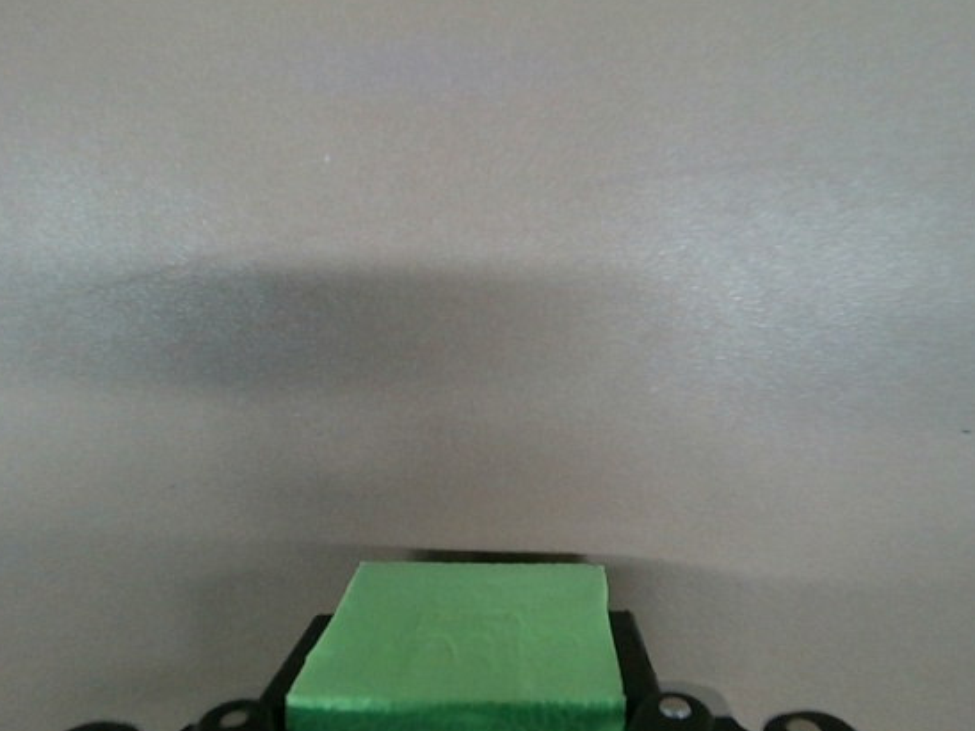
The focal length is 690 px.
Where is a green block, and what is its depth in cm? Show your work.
Pixel: (458, 689)
Edge pixels: (292, 688), (621, 688)
Size in pixels = 621 - 292 = 329 px
True size: about 5.8 cm
Distance from the camera = focal length * true size / size in pixels = 690 * 5.8 / 329 = 12.2 cm
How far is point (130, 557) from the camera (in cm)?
18.8
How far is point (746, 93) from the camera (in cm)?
16.7
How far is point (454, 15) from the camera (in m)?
0.169
